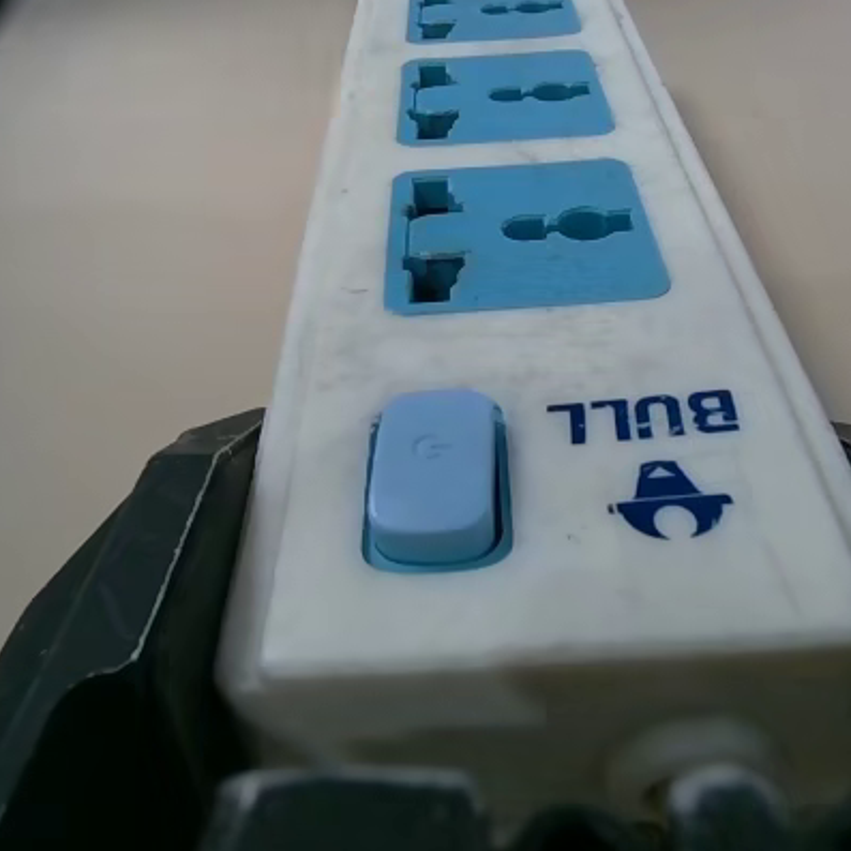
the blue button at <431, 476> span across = 1.0 cm.
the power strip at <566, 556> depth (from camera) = 6.8 cm.
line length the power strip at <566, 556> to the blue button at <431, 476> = 1.3 cm.
